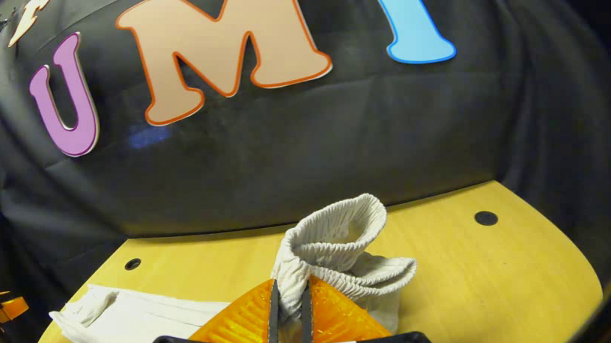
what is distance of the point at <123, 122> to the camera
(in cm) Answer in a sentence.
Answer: Measured from the camera, the point at <123, 122> is 39.0 centimetres away.
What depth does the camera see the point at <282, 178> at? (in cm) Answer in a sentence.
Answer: The image puts the point at <282, 178> at a depth of 49.0 centimetres.
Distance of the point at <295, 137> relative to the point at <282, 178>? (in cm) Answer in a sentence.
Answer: The actual distance between the point at <282, 178> and the point at <295, 137> is close to 10.0 centimetres.
